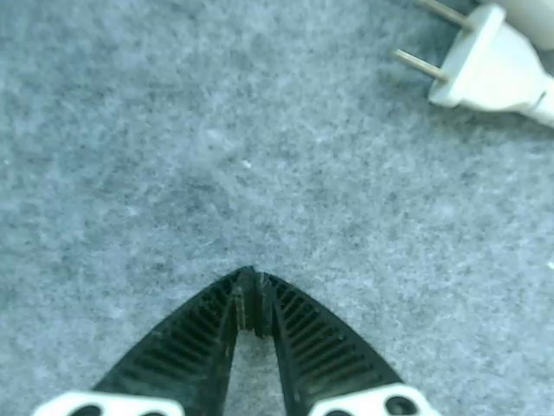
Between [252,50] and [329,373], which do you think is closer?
[329,373]

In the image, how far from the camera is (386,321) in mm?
120

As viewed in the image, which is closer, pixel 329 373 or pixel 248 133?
pixel 329 373

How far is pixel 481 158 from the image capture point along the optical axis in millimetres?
108

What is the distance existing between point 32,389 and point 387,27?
15.3 cm

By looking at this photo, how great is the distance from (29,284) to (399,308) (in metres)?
0.11

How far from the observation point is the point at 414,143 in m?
0.11

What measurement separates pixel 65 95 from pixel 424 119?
0.318 feet

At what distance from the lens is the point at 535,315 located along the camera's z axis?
119 millimetres

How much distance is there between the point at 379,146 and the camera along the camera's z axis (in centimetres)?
10.8

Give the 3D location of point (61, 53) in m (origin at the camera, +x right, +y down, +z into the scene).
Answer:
(-0.059, -0.041, 0.103)

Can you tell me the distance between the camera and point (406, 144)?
0.11m

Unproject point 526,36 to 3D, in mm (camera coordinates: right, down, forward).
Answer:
(59, -42, 95)

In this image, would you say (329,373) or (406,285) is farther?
(406,285)

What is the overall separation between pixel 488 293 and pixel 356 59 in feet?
0.26

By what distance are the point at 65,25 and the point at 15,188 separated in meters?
0.05

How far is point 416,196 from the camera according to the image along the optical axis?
0.11m

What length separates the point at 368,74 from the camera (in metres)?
0.10

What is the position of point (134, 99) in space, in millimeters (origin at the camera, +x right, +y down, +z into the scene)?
(-41, -29, 105)

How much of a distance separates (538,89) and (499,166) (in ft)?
0.07

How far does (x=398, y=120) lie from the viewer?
0.11m
